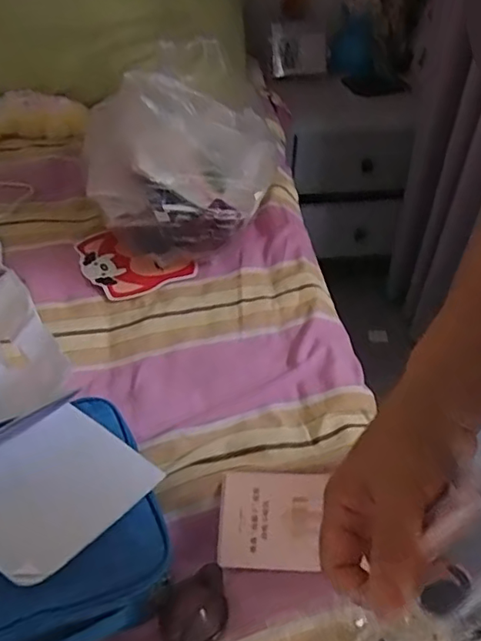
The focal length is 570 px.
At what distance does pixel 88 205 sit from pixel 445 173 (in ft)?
2.31

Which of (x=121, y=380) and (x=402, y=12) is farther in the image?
(x=402, y=12)

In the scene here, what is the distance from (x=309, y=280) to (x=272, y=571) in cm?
41.6

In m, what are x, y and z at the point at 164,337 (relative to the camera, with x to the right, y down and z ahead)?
(-0.101, 0.022, 0.760)

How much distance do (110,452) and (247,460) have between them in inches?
6.61

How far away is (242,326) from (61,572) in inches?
15.81

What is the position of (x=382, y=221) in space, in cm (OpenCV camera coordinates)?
(37.5, -26.2, 146.9)

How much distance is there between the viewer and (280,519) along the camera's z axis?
1.833 ft

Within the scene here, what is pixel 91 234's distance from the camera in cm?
91.0

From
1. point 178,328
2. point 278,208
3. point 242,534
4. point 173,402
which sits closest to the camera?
point 242,534

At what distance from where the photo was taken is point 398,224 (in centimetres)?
144.8

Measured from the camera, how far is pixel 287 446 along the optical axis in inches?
25.14

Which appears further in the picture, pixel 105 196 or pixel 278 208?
pixel 278 208

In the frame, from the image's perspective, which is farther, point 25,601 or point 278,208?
point 278,208

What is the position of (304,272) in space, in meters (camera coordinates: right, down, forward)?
(0.096, -0.073, 0.842)

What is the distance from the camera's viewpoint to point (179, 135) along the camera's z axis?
2.370 feet

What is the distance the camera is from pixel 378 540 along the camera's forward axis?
29.0cm

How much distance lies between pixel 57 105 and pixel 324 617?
1.00 meters

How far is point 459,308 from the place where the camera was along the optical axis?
334 millimetres

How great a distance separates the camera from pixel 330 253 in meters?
1.49

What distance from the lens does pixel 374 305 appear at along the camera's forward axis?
155.5 cm

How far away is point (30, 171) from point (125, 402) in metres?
0.56

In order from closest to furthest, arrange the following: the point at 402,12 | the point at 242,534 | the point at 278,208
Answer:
the point at 242,534
the point at 278,208
the point at 402,12
